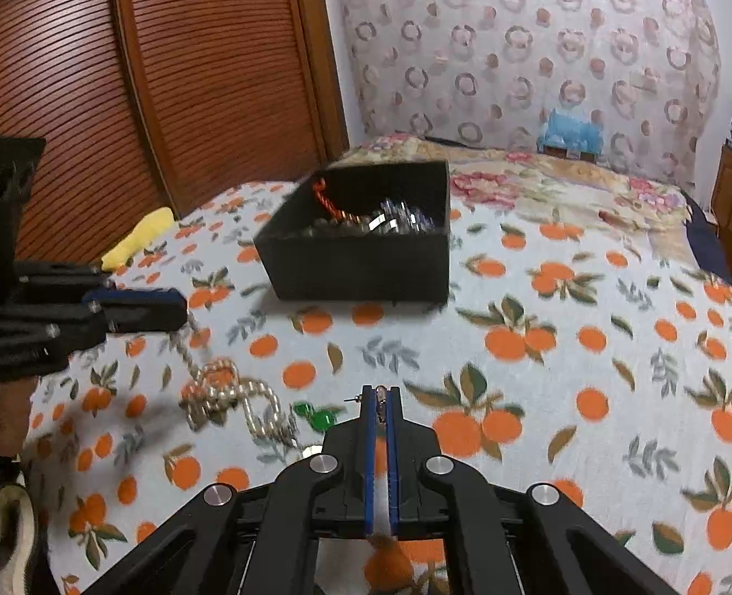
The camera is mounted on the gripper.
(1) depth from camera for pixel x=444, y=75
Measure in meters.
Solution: 1.691
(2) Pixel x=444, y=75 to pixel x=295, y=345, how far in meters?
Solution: 2.083
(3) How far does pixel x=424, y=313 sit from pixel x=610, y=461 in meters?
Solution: 0.145
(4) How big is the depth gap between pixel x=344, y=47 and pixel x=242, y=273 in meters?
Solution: 1.535
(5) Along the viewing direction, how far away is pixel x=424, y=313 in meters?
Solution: 0.218
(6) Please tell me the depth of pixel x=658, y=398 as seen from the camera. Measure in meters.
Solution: 0.133
